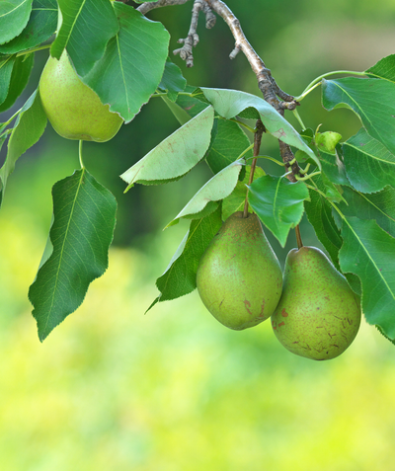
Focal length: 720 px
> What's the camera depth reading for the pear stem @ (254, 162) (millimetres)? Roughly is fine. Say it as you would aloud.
Four hundred ninety-seven millimetres
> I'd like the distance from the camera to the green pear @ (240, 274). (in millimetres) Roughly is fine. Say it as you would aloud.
Four hundred eighty-three millimetres
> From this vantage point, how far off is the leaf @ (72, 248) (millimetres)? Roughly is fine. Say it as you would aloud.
Five hundred sixty-seven millimetres
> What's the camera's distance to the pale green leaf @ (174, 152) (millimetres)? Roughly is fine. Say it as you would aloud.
Four hundred seventy-five millimetres
